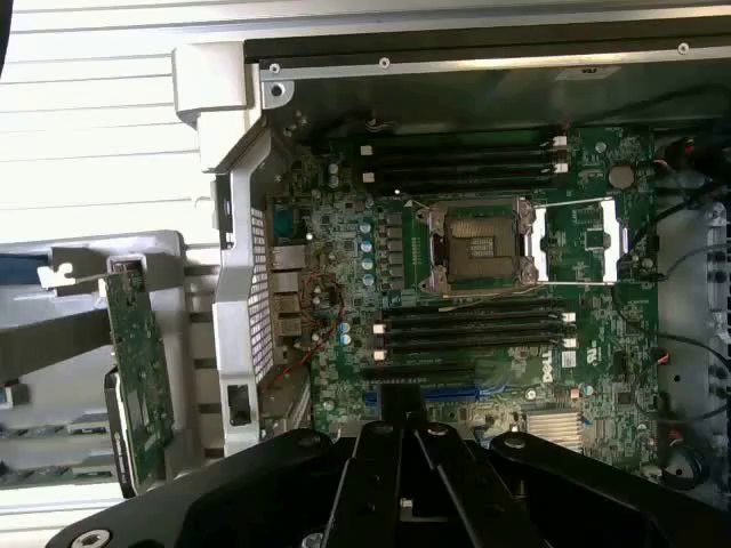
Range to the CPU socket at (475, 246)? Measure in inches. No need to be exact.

14

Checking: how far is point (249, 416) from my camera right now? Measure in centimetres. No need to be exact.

21

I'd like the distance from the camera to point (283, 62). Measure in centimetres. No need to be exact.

20

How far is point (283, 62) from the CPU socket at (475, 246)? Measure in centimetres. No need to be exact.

21

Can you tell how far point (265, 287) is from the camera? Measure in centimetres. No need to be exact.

31

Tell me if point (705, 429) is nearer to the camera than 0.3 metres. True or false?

False

